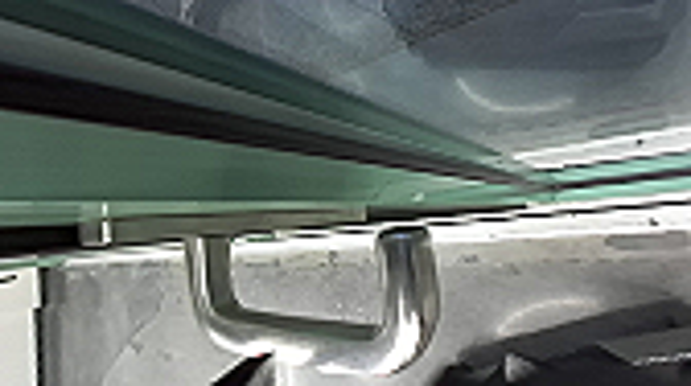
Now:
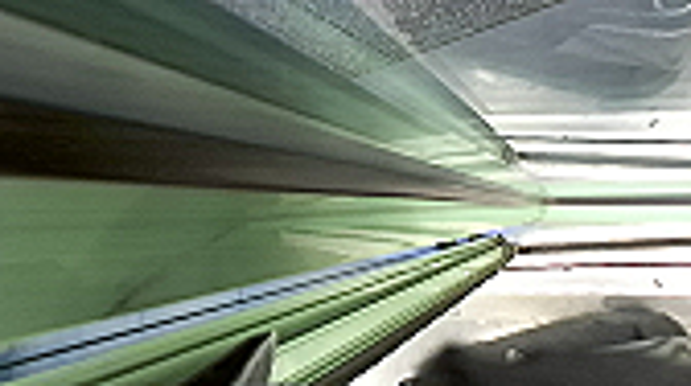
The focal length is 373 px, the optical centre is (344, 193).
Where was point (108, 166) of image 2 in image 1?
on the gripper
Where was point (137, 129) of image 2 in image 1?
on the gripper
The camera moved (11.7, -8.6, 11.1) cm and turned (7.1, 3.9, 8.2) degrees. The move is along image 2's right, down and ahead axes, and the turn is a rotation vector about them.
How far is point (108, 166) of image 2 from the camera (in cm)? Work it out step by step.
Match in image 1: it moves with the camera, so can't triangulate
Estimated depth ≈ 10.0 cm
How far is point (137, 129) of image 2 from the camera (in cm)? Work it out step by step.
Match in image 1: it moves with the camera, so can't triangulate
Estimated depth ≈ 10.6 cm
